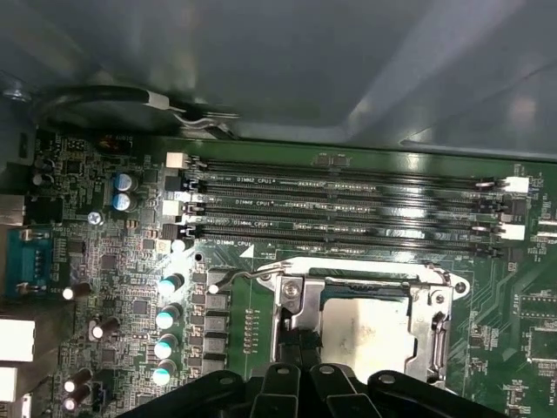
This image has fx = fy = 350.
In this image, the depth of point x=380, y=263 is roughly 16.5 cm.
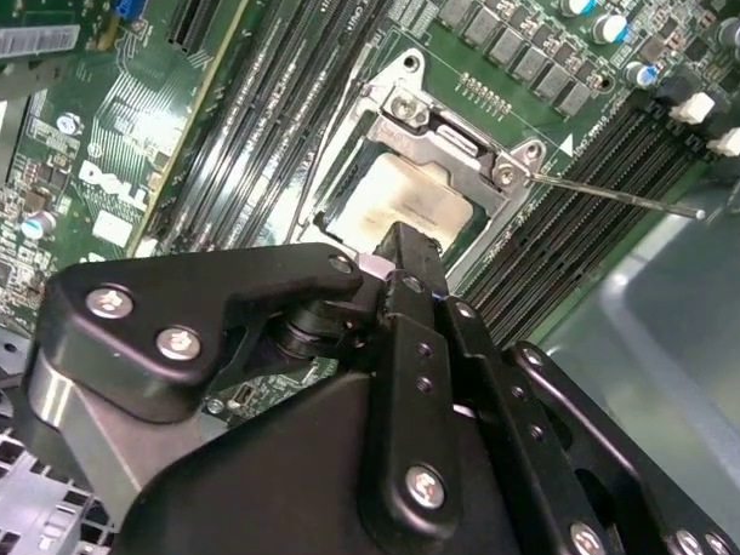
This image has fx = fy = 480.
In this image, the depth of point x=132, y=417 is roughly 6.7 cm.
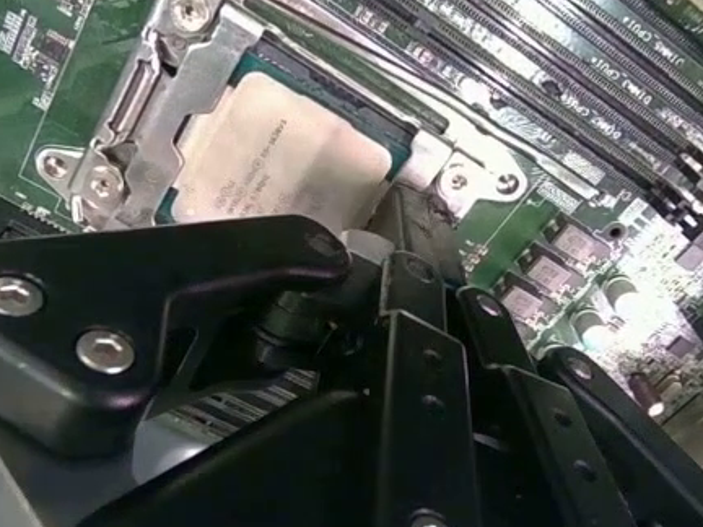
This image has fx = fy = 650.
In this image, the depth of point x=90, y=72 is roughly 14.7 cm.
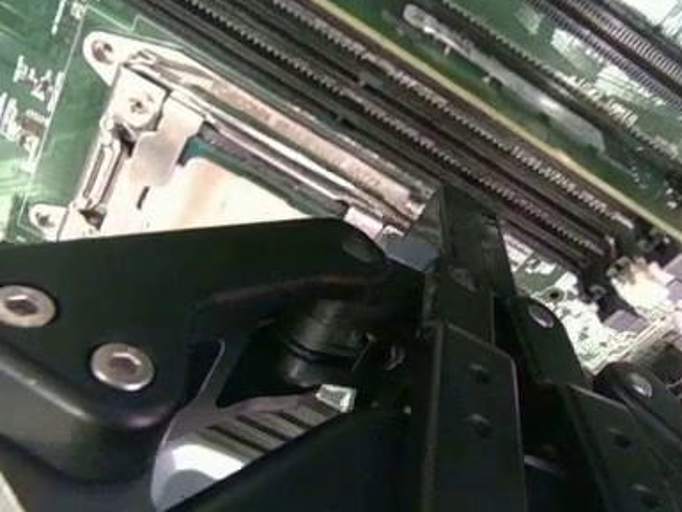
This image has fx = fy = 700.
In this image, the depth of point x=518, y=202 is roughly 16.9 cm.
